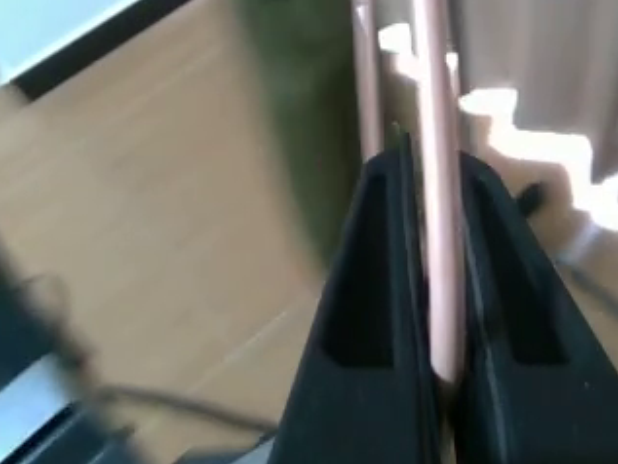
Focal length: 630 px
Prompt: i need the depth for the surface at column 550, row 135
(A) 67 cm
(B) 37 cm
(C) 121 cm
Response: C

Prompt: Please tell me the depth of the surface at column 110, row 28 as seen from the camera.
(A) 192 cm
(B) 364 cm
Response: A

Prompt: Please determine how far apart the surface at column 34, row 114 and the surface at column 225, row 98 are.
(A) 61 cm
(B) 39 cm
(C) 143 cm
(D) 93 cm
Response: A

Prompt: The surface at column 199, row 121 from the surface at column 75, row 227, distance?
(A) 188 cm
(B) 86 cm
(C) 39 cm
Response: C

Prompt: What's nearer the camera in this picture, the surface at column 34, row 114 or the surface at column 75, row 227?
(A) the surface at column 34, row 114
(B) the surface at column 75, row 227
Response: B

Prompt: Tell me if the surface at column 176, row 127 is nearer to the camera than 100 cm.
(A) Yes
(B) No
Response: B

